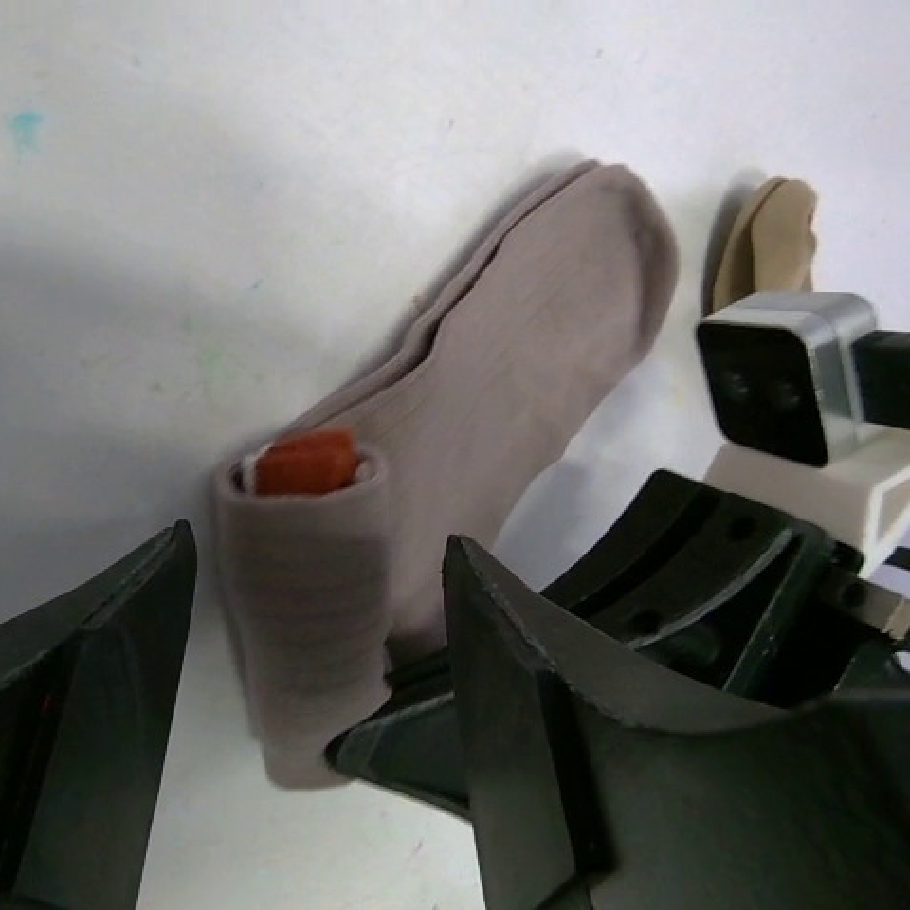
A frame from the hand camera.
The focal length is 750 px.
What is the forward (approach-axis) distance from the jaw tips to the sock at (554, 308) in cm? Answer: 10.5 cm
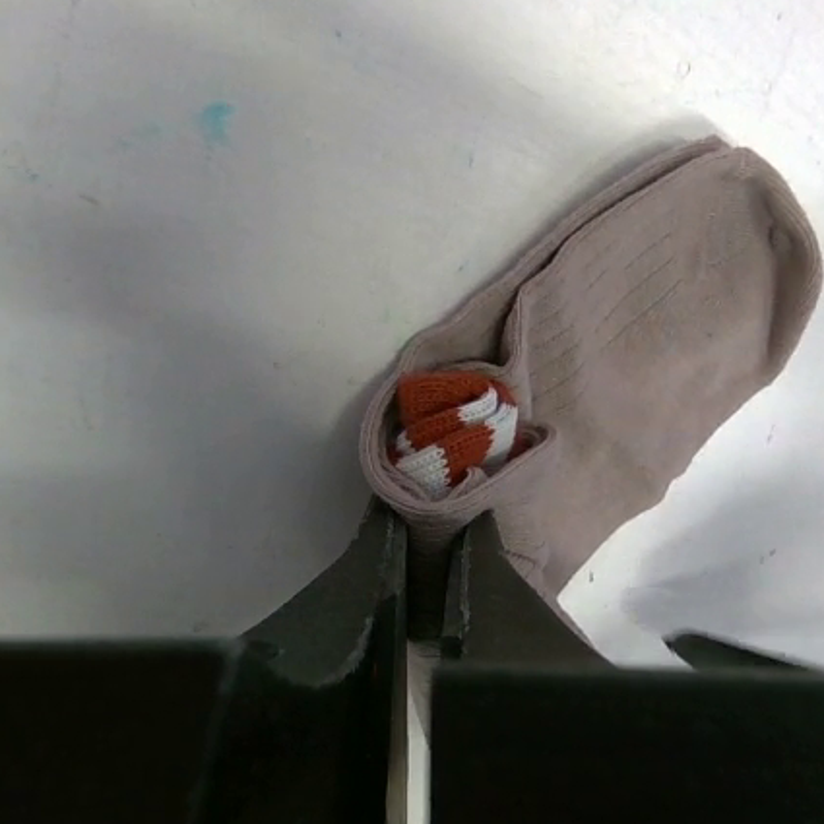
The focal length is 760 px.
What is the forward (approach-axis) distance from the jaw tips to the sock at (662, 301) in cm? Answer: 5.3 cm
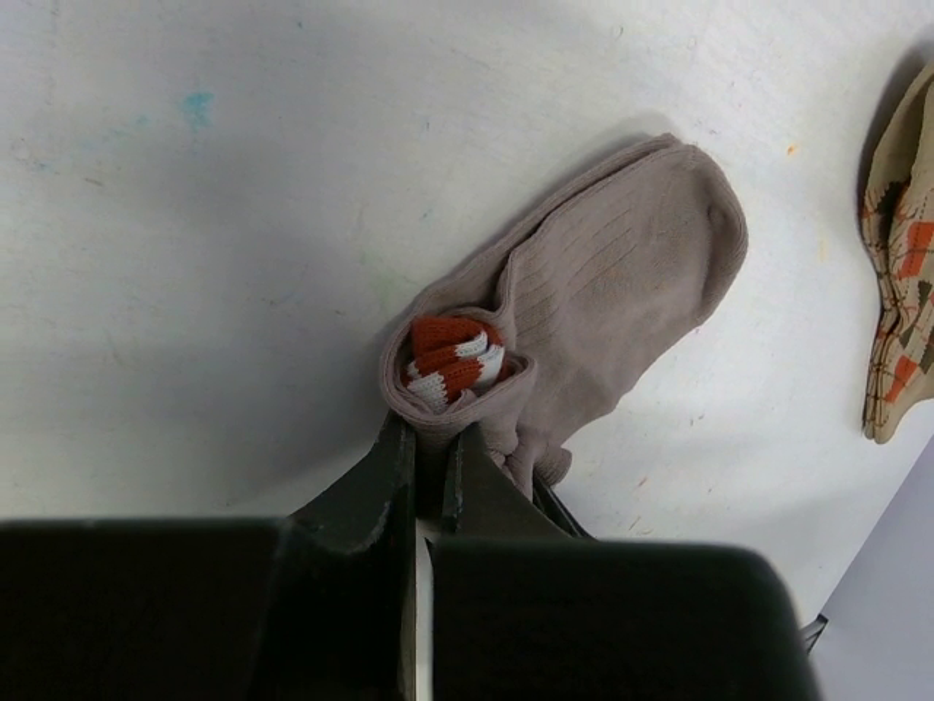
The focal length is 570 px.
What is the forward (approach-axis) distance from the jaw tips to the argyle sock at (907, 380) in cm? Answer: 15.7 cm
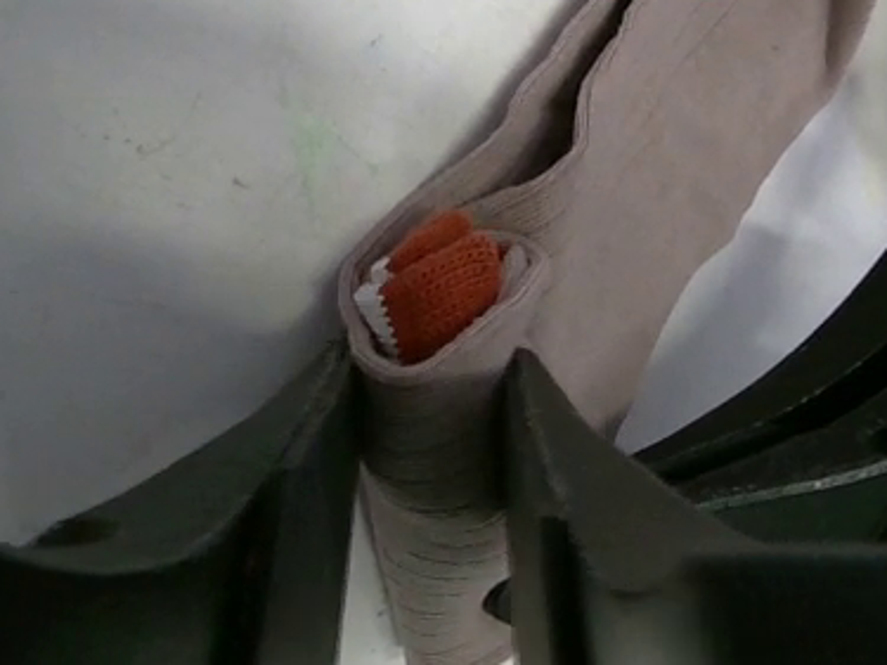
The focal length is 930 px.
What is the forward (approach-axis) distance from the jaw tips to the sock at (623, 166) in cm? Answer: 5.5 cm
